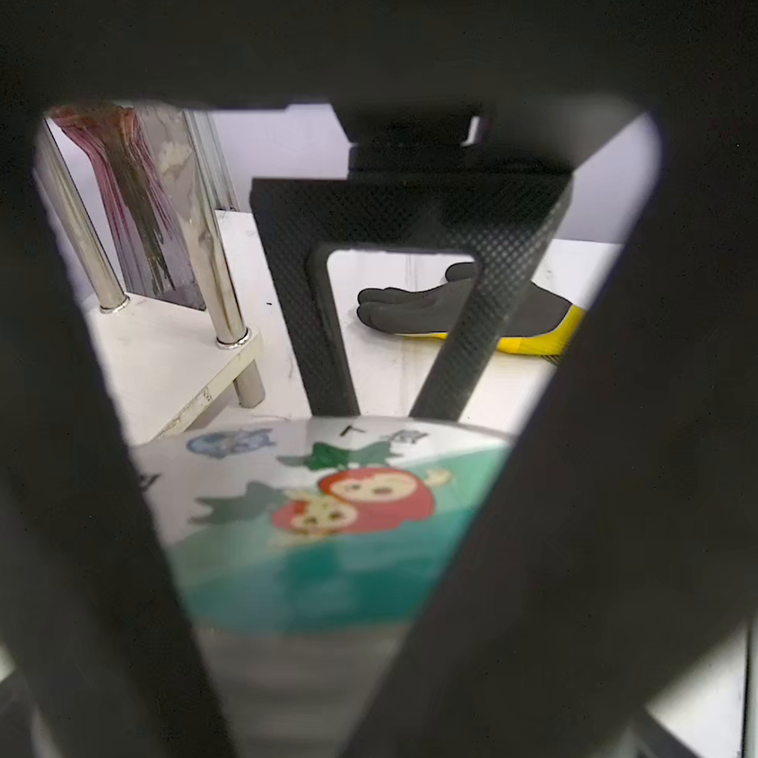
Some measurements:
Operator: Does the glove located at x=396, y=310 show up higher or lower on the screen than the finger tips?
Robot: Higher
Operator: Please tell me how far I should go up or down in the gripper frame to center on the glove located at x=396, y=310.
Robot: Down by 0.061 meters
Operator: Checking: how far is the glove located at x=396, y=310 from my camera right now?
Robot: Approx. 0.490 meters
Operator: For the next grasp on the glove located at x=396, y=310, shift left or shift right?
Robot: Right
